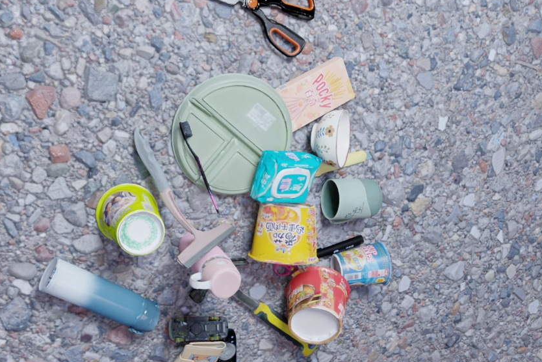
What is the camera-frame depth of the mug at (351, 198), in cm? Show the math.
Opposite edges: (320, 200), (382, 200)
True span across the line of sight: about 12.9 cm
Span in the image = 382 - 320 = 62 px
Focal length: about 600 px
Distance from the camera = focal length * true span / span in the image = 600 * 12.9 / 62 = 124.8 cm
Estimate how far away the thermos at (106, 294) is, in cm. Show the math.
Opposite edges: (43, 272), (158, 321)
True span across the line of sight: about 22.6 cm
Span in the image = sqrt((158 - 43)^2 + (321 - 272)^2) = 125 px
Distance from the camera = focal length * true span / span in the image = 600 * 22.6 / 125 = 108.5 cm
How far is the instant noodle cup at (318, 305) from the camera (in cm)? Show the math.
Opposite edges: (317, 266), (317, 344)
True span across the line of sight: about 16.1 cm
Span in the image = 344 - 266 = 78 px
Distance from the camera = focal length * true span / span in the image = 600 * 16.1 / 78 = 123.8 cm
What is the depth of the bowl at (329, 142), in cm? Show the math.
Opposite edges: (337, 109), (337, 168)
True span across the line of sight: about 11.4 cm
Span in the image = 168 - 109 = 59 px
Distance from the camera = focal length * true span / span in the image = 600 * 11.4 / 59 = 115.9 cm
